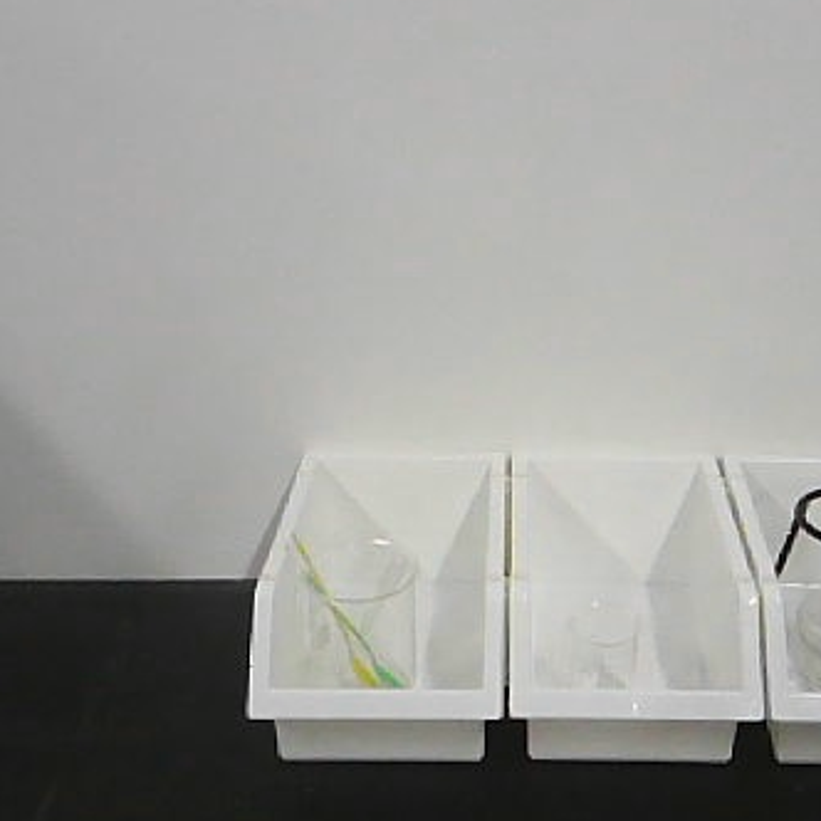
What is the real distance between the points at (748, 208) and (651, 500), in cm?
22.8
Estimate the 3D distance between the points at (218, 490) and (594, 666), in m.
0.318
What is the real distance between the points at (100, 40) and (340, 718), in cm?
46.9
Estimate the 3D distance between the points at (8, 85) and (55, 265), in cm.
12.5
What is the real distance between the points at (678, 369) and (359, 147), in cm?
27.7
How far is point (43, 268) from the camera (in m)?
0.868
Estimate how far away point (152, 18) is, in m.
0.799
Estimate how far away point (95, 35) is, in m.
0.803
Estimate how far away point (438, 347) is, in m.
0.887
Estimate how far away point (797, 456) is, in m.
0.911
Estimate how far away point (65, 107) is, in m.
0.825
